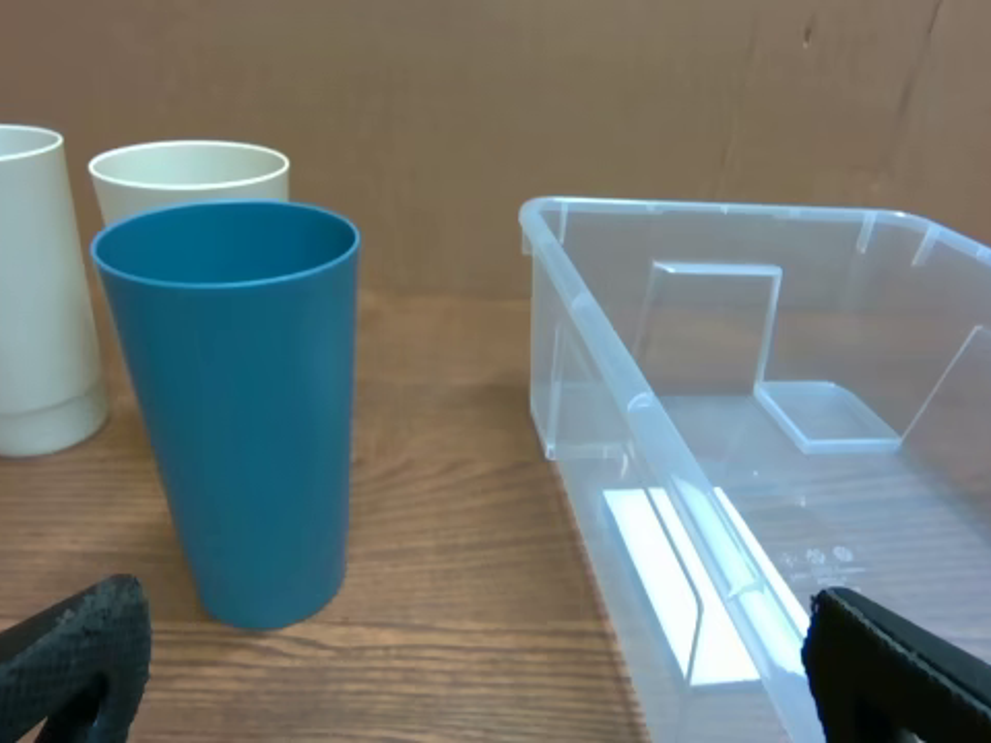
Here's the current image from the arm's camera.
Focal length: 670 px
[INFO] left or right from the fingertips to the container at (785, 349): right
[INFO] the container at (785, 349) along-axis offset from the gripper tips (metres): 0.346
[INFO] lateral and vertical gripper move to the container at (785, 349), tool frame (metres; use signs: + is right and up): (0.206, -0.114)
